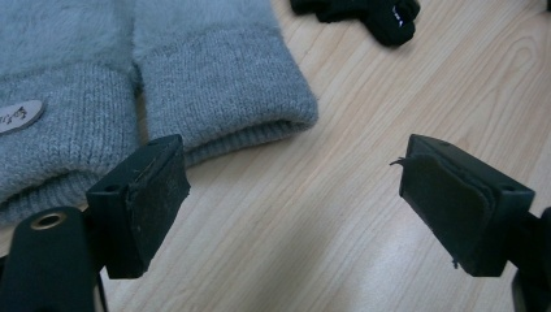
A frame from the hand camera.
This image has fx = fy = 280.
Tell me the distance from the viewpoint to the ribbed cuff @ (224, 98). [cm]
Around 14.1 cm.
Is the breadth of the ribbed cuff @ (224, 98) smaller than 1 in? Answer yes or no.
No.
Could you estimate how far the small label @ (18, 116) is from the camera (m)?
Around 0.131 m.
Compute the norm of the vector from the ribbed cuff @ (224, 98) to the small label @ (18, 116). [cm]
Around 9.6 cm.
